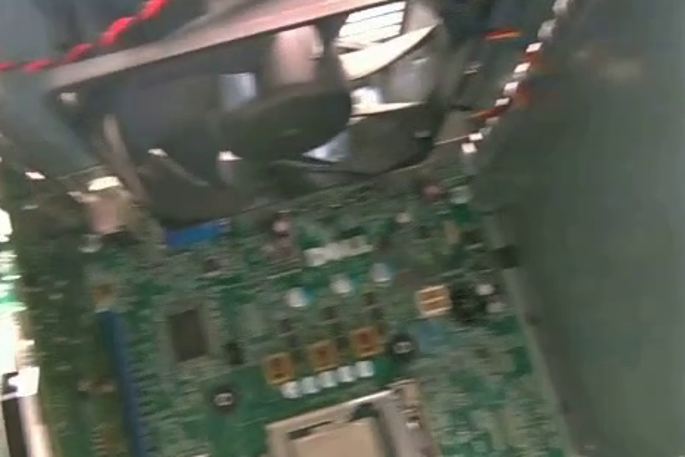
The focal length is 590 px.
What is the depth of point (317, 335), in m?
0.240
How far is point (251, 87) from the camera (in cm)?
13.8
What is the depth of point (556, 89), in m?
0.183
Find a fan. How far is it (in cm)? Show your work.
Pixel: (298, 86)
Endpoints: (88, 132), (483, 22)
Size in pixels = √((483 − 88)² + (132 − 22)²) = 410 px
True size ≈ 9.0 cm
Depth = focal length × true size / size in pixels = 590 × 9.0 / 410 = 13.0 cm
